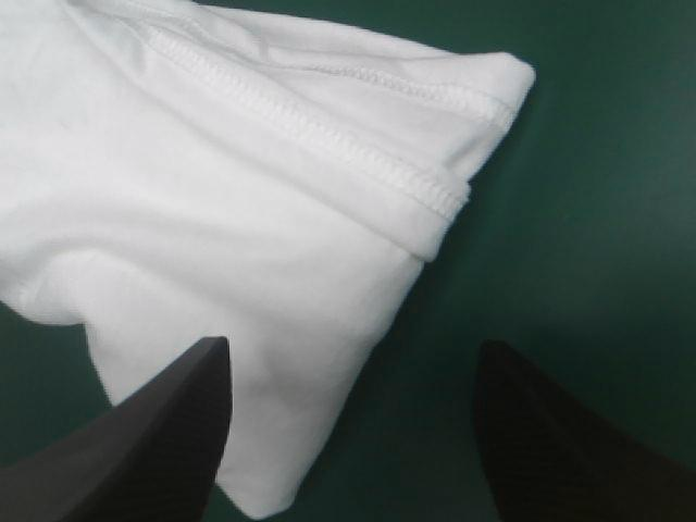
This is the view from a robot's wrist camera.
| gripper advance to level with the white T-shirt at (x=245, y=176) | 5.1 cm |
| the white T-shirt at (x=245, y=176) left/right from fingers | left 3.1 cm |
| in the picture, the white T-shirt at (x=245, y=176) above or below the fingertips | above |
